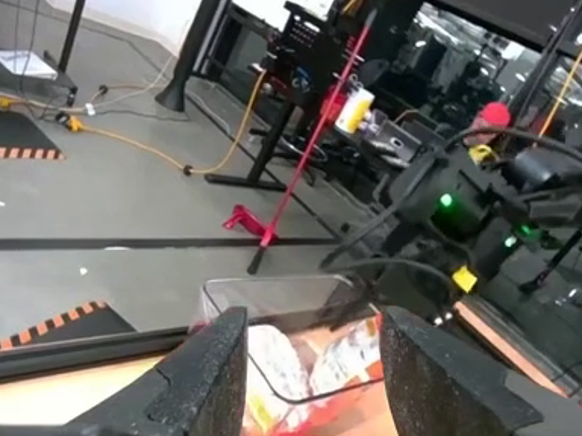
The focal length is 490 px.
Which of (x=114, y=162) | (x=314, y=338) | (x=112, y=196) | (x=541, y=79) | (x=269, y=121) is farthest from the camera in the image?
(x=269, y=121)

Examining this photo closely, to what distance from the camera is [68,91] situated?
107.39 inches

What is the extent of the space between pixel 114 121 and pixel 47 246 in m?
1.370

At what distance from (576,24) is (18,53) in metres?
3.067

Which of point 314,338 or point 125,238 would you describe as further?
point 125,238

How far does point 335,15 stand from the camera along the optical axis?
230.6 centimetres

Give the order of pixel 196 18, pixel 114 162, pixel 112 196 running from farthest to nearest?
1. pixel 196 18
2. pixel 114 162
3. pixel 112 196

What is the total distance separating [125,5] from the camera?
3850 mm

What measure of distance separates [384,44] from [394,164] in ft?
5.435

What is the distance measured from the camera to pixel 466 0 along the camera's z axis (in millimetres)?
3007

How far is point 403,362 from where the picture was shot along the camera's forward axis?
0.090 meters

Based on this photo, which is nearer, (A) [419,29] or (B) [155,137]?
(B) [155,137]

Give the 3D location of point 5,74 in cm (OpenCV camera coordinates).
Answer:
(-145.2, -72.7, 243.8)

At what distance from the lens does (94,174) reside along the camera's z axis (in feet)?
7.757

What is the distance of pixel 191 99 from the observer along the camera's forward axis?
3.802 metres

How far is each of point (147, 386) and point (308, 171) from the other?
12.018 feet

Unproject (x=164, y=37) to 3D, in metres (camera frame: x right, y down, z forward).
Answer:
(-1.056, -1.502, 4.084)

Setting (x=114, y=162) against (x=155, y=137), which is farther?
(x=155, y=137)

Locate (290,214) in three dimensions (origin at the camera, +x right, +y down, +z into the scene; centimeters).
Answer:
(-0.9, -2.1, 307.5)

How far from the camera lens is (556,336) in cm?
320.1

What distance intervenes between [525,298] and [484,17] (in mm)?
1808

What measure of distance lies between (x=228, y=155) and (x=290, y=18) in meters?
1.161

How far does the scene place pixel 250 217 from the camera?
261.9 cm
